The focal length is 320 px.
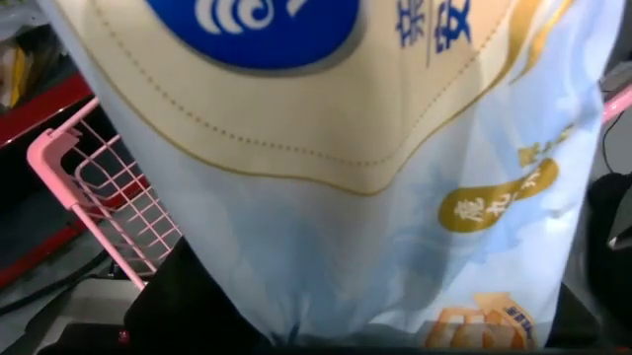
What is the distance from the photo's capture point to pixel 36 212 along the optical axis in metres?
0.886

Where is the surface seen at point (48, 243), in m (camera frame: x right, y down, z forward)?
(-0.732, 0.176, 0.890)

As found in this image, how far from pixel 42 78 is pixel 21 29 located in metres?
0.081

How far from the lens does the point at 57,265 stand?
3.019 feet

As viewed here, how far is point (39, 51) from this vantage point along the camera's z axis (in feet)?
1.735

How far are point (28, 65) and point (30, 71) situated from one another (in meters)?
0.010

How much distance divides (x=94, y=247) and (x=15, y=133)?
46.9 centimetres

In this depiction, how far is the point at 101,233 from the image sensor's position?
331mm

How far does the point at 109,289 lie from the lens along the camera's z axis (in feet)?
2.443

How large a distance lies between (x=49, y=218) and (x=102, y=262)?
0.653 feet

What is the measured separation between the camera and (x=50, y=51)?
1.768 feet

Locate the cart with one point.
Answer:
[90,187]

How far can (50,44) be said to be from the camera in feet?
1.753

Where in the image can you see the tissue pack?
(345, 177)

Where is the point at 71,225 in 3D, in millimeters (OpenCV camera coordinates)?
(-680, 129, 903)

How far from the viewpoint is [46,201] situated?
893 millimetres
